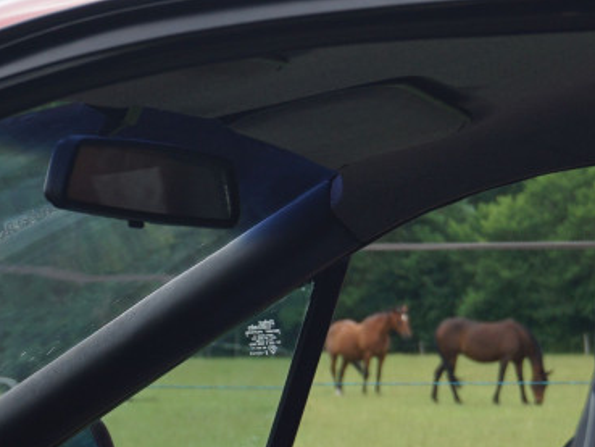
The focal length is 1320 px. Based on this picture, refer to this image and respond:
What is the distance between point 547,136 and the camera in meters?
2.39

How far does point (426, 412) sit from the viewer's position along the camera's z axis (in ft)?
13.9

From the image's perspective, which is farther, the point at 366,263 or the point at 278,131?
the point at 366,263

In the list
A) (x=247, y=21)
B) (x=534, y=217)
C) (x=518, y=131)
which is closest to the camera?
(x=247, y=21)

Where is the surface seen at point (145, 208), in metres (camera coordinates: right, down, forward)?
(-0.24, -0.02, 2.09)

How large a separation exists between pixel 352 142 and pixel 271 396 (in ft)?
1.76

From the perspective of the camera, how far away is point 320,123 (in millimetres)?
2249

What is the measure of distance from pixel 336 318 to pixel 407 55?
990 millimetres

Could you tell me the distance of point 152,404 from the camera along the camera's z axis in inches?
93.8

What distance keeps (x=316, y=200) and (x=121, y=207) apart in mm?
550

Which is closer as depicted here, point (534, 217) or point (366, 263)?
point (366, 263)

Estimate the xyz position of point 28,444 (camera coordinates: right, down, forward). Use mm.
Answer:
(-467, 382, 2255)

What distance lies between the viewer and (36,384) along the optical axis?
225cm

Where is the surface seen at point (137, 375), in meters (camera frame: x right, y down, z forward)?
(-0.29, 0.27, 2.35)

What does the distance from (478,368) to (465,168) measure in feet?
10.4

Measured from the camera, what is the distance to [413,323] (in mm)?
7614

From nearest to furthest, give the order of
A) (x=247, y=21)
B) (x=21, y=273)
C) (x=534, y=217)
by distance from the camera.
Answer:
(x=247, y=21) → (x=21, y=273) → (x=534, y=217)

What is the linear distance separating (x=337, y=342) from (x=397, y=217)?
0.53 metres

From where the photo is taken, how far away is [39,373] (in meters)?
2.24

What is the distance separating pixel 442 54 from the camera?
6.18 feet

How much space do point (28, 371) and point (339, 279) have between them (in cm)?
71

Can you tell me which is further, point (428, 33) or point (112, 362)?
point (112, 362)

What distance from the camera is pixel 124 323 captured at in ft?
7.61
